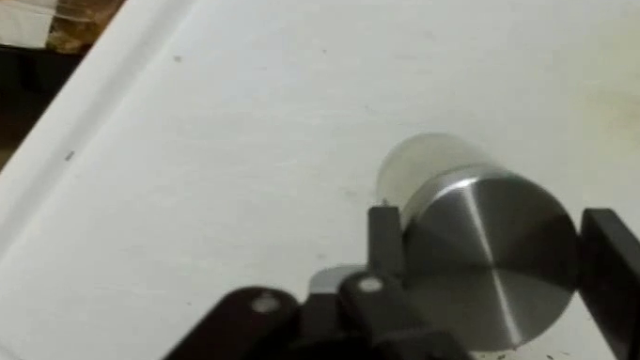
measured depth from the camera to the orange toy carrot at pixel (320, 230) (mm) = Orange toy carrot not found
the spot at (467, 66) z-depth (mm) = 259
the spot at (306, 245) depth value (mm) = 285
